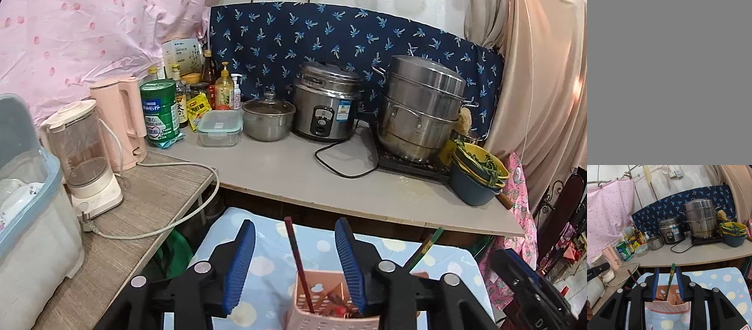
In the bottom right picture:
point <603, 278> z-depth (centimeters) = 46.3
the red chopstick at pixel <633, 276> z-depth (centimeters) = 26.7
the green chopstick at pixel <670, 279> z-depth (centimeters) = 22.1
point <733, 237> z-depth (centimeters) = 40.7
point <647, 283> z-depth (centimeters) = 7.7
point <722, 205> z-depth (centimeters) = 64.9
